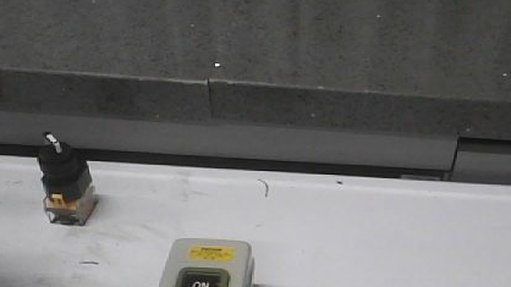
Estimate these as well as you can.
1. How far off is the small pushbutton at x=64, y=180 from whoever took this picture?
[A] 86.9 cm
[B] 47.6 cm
[B] 47.6 cm
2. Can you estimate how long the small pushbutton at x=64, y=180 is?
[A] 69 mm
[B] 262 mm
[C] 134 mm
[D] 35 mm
[A] 69 mm
